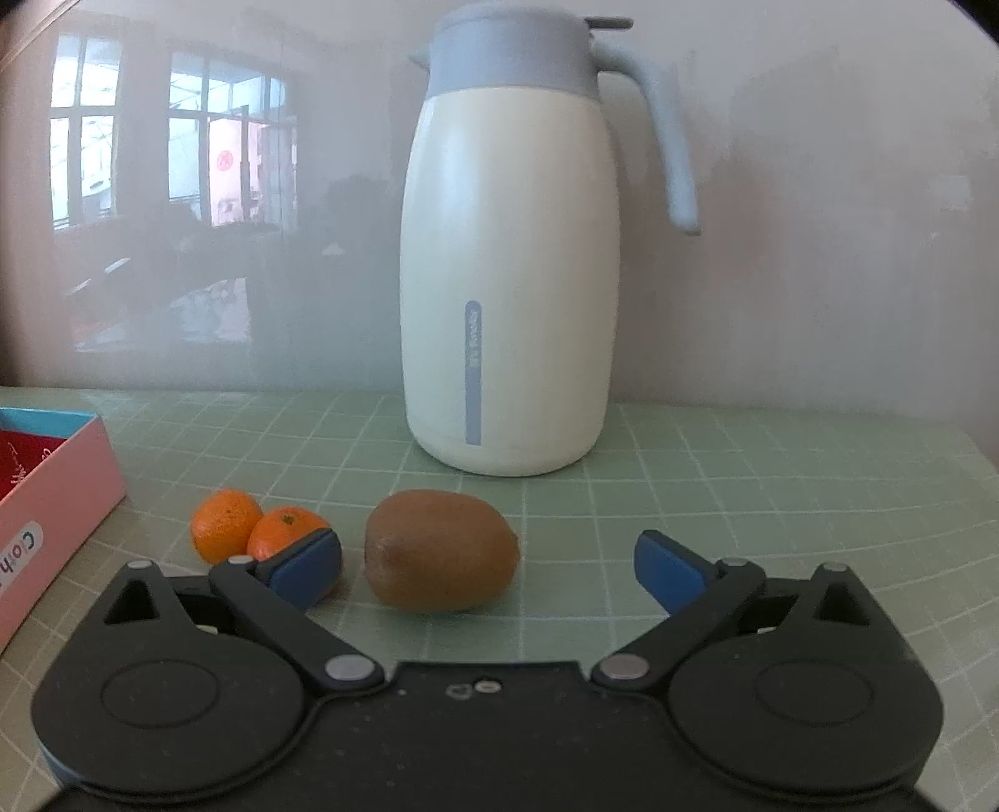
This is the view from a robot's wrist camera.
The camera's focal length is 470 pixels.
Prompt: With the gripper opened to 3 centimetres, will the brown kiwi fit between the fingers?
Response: No

